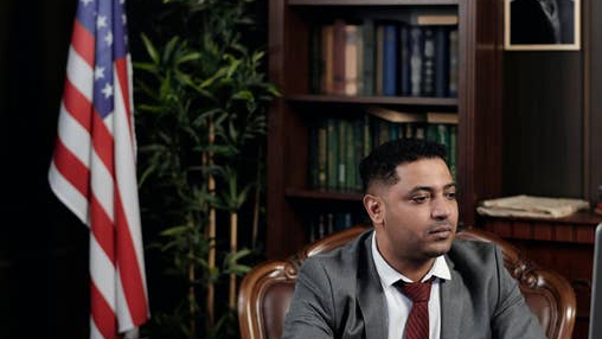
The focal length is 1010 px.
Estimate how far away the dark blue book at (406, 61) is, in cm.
357.4
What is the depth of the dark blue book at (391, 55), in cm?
358.4
